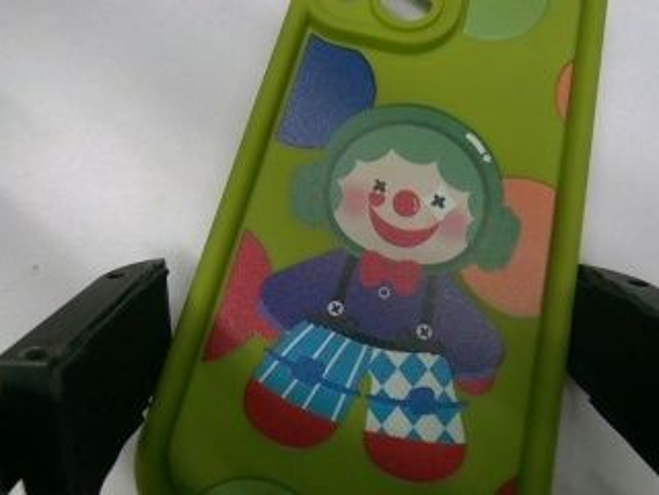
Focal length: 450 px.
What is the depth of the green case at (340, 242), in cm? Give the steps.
Actual size ≈ 7.5 cm
Endpoints: (212, 228), (574, 269)
Size in pixels = √((574 − 212)² + (269 − 228)²) = 364 px
Distance = focal length × actual size ÷ size in pixels = 450 × 7.5 ÷ 364 = 9.3 cm
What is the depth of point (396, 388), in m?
0.086
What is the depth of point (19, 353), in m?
0.054
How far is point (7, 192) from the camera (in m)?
0.110
